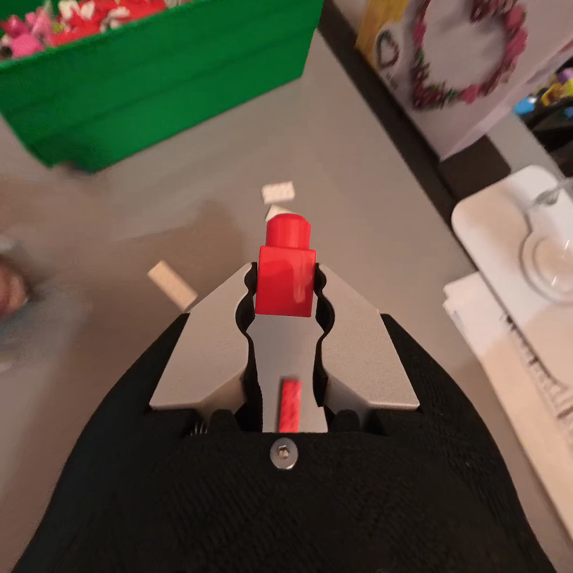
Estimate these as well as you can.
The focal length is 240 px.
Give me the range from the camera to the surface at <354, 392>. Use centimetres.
7 centimetres.
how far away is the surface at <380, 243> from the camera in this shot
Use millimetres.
261 millimetres.
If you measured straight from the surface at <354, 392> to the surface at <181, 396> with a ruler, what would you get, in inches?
2 inches.
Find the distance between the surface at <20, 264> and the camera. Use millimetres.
214 millimetres.
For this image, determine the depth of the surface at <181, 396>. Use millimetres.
65 millimetres.
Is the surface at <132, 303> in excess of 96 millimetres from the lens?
Yes.
